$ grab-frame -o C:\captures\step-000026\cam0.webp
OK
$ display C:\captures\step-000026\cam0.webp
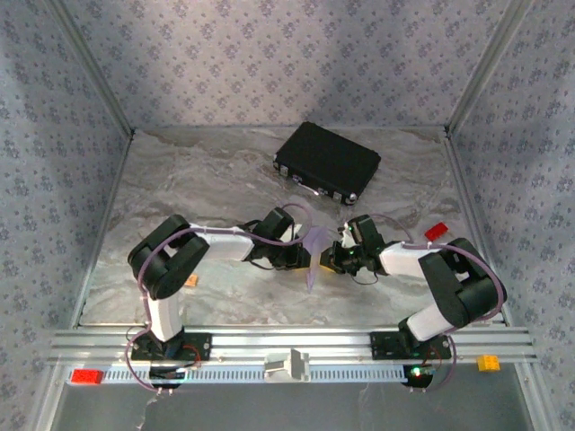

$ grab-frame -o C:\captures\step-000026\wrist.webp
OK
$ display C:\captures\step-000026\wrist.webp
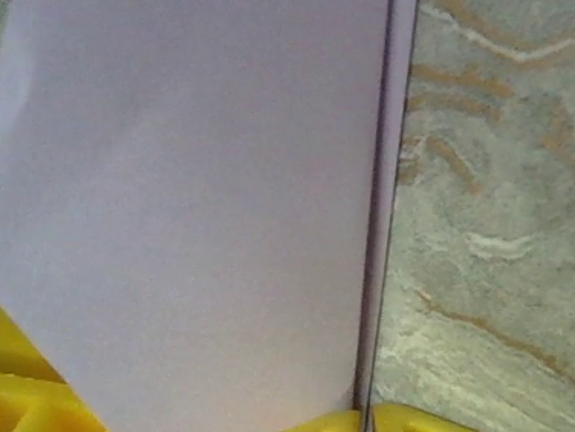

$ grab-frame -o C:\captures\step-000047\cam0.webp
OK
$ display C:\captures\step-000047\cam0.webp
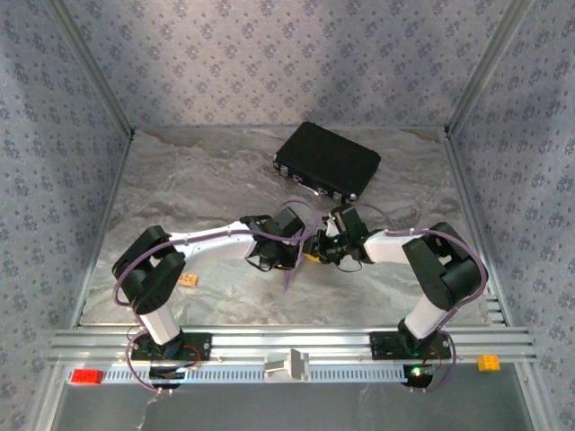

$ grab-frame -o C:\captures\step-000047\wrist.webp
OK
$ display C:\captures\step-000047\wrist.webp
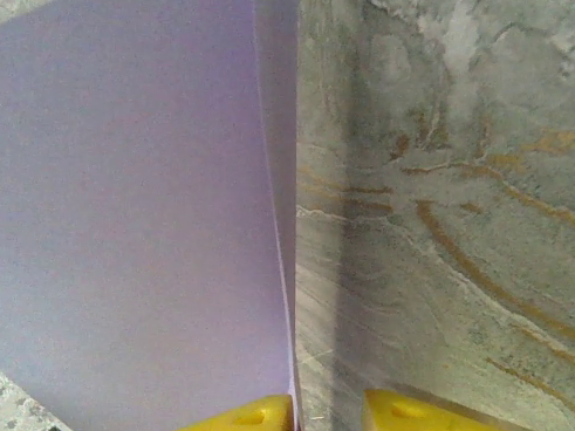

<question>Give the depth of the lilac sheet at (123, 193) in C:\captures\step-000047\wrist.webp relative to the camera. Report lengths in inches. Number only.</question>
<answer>4.7</answer>
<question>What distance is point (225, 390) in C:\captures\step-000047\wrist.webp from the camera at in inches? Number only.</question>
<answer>4.8</answer>
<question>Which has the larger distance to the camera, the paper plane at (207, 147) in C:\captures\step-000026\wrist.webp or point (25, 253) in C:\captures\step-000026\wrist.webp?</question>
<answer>point (25, 253) in C:\captures\step-000026\wrist.webp</answer>
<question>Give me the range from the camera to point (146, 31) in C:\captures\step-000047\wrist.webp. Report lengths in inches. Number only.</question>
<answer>4.3</answer>
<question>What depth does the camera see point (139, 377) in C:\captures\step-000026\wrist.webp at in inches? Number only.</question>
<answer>4.3</answer>
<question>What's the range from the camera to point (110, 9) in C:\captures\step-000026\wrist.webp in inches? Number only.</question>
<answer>4.0</answer>
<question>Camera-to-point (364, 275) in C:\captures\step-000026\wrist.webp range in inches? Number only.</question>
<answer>3.4</answer>
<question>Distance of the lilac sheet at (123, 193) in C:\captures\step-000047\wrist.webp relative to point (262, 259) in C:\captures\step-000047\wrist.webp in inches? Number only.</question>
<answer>1.5</answer>
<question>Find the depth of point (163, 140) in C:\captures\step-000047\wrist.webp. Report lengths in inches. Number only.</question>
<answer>4.4</answer>
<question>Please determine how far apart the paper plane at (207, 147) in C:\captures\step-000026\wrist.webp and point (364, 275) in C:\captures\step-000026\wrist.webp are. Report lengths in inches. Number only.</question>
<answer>1.2</answer>
